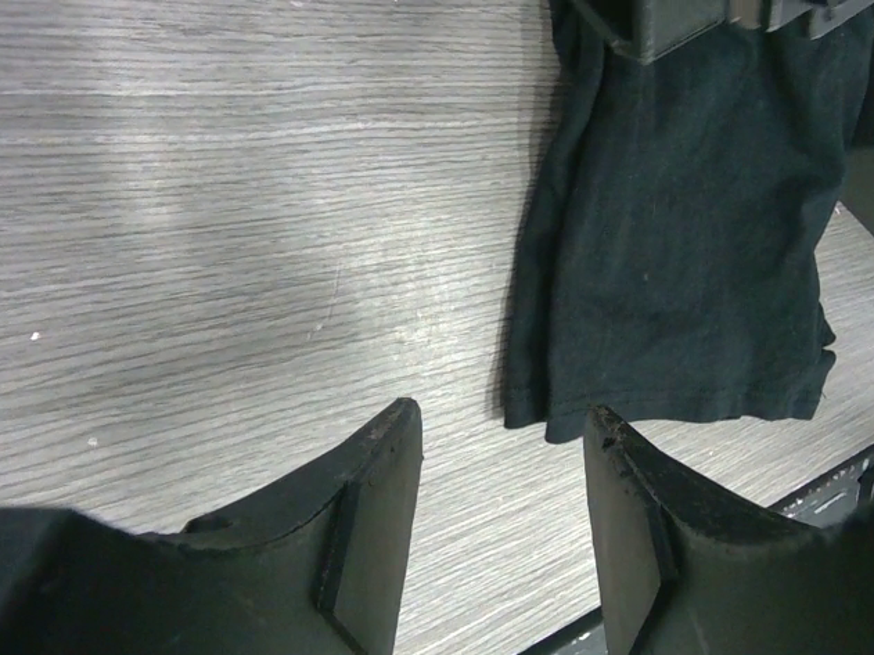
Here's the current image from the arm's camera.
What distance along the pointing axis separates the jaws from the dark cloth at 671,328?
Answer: 8.5cm
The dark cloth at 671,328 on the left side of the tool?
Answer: No
